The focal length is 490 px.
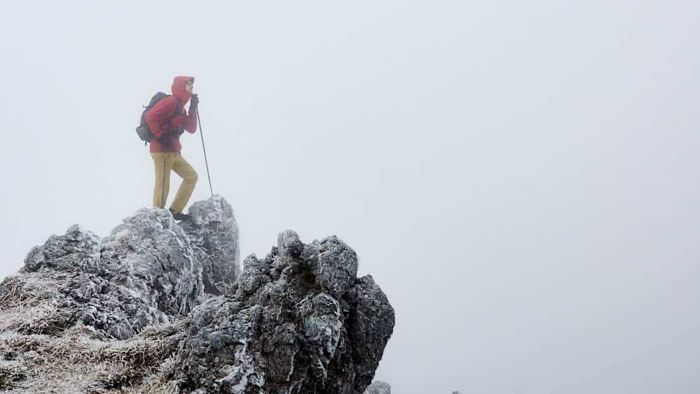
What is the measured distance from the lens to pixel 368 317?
531 inches

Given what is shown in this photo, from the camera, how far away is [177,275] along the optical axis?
2009cm

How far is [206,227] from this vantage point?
26.1m

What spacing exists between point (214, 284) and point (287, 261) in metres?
12.9

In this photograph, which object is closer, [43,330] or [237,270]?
[43,330]

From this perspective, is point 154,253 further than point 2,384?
Yes

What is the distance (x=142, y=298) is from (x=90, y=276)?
201cm

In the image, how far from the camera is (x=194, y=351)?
11076 millimetres

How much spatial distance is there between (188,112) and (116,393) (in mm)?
17869

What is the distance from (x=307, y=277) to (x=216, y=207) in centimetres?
1480

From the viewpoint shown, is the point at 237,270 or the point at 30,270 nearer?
the point at 30,270

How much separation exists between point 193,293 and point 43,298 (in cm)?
765

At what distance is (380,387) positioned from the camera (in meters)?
37.7

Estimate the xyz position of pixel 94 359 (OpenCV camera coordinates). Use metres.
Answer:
(-6.47, 4.13, 11.49)

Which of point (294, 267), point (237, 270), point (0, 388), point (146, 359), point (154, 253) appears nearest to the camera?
point (0, 388)

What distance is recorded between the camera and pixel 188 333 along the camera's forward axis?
39.6 feet

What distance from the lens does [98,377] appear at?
1070cm

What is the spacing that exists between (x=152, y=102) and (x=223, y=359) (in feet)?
56.7

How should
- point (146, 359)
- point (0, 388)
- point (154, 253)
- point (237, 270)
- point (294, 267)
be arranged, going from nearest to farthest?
point (0, 388) < point (146, 359) < point (294, 267) < point (154, 253) < point (237, 270)

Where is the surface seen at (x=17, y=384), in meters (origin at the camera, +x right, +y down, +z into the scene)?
(-7.53, 4.24, 10.07)

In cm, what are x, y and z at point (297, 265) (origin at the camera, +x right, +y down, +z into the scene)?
(-154, 200, 1380)

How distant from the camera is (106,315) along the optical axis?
14.9 meters

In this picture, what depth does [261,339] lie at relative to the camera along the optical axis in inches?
462
